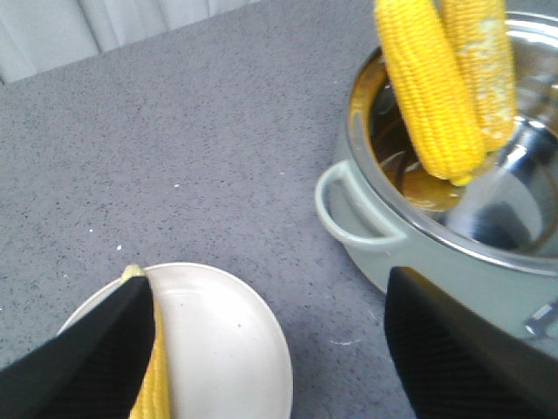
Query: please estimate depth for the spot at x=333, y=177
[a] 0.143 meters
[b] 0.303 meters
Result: b
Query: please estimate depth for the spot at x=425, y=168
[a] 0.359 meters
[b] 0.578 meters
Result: a
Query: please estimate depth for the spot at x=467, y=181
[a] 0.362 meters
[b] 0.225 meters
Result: a
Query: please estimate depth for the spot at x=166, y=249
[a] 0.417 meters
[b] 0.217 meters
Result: a
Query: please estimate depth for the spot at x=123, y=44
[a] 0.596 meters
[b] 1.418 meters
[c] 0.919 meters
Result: a
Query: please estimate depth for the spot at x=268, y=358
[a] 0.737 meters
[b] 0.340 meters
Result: b
